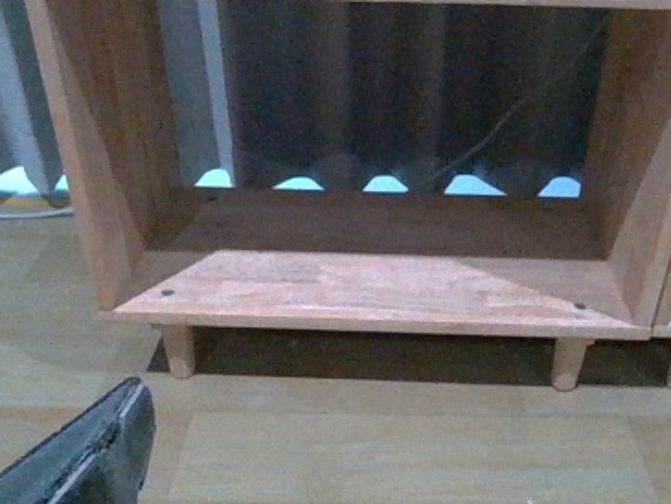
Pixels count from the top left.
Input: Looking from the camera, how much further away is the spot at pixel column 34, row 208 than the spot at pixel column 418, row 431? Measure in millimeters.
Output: about 427 millimeters
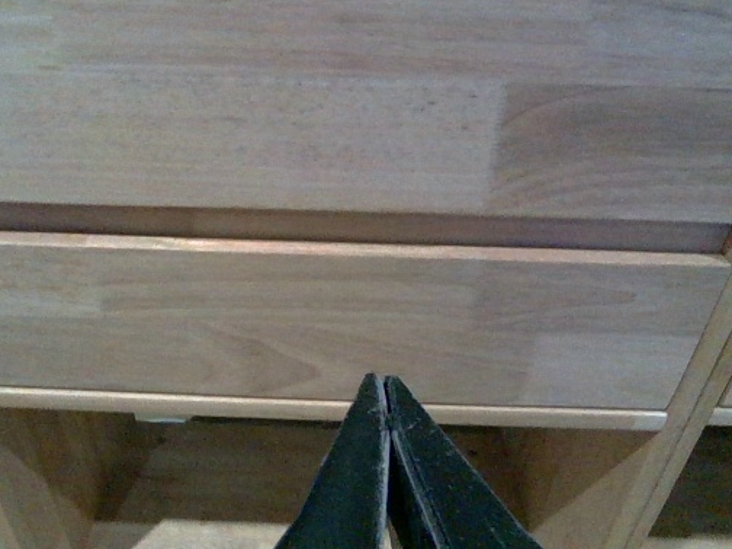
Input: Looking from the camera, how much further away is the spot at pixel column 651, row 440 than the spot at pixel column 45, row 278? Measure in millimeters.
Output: about 112 millimeters
